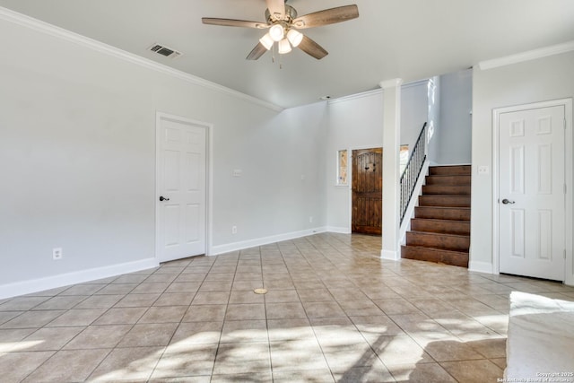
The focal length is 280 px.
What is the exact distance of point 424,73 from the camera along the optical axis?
3.94 meters

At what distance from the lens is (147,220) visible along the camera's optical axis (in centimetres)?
365

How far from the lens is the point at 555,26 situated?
2789mm

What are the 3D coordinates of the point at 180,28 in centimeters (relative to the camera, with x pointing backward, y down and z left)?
(-286, -166, 108)

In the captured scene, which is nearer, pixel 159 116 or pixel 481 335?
pixel 481 335

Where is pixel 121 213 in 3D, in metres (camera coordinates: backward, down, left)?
(-3.39, 0.27, 1.99)

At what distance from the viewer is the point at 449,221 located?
4.36 m

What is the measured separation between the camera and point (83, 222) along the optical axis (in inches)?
122

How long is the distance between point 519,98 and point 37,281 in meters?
5.69

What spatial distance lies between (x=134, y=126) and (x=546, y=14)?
14.6ft

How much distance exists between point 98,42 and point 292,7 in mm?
2266

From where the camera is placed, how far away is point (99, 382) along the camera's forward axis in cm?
151

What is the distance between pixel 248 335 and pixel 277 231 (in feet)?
12.0

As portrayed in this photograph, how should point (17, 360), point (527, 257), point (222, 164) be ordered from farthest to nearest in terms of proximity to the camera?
point (222, 164), point (527, 257), point (17, 360)

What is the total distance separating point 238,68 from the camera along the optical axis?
379 centimetres

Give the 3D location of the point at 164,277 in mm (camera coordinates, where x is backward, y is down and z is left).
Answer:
(-3344, 1021, 1452)

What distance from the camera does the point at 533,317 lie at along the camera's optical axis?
1.22 m

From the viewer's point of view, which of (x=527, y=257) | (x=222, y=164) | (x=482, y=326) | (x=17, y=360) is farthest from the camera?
(x=222, y=164)

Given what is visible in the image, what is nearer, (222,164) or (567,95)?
(567,95)

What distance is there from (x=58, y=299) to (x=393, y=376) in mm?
2940

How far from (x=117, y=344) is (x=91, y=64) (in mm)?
2956

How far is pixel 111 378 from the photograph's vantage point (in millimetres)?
1541

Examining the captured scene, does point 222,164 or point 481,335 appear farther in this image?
point 222,164
